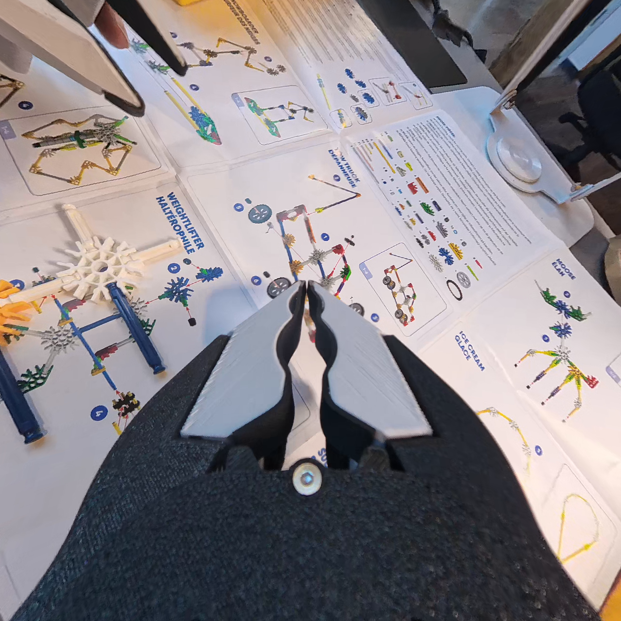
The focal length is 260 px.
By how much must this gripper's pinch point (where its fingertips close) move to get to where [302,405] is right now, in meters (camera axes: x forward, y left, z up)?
(0.001, 0.005, -0.070)

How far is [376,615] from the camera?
0.121ft

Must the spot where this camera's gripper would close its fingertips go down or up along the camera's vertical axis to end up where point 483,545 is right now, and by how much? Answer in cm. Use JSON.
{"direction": "down", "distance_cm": 5.3}

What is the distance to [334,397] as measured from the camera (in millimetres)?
72

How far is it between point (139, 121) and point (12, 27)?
8.7 centimetres

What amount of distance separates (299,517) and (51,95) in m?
0.265

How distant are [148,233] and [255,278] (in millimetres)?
69

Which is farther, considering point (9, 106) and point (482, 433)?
point (9, 106)

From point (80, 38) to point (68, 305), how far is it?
115 mm

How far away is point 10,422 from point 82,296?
0.204ft

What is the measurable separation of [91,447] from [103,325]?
58 mm

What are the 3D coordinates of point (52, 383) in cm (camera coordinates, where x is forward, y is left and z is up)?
(12.4, 12.3, -3.5)

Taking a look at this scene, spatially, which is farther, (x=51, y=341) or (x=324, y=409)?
(x=51, y=341)

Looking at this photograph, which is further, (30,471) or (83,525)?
(30,471)

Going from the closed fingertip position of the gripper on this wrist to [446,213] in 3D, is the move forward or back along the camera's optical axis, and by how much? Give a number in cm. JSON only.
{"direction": "forward", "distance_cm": 9.1}

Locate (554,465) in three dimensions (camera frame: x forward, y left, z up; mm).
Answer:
(186, -175, -111)

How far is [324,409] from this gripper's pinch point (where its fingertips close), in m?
0.089

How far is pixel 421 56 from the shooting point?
31.9 centimetres

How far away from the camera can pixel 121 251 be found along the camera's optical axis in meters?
0.145

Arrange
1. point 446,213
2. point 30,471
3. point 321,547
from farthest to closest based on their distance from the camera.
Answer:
point 446,213 > point 30,471 > point 321,547

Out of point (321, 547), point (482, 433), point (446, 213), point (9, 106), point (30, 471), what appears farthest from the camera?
point (446, 213)

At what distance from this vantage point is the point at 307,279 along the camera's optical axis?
18.1 cm

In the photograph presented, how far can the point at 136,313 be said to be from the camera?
0.144 m

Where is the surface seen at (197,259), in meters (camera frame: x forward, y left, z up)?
(0.163, 0.071, 0.032)

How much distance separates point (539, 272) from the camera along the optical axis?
0.242 m

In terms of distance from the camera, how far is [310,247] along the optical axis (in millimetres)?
190

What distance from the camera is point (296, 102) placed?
228 mm
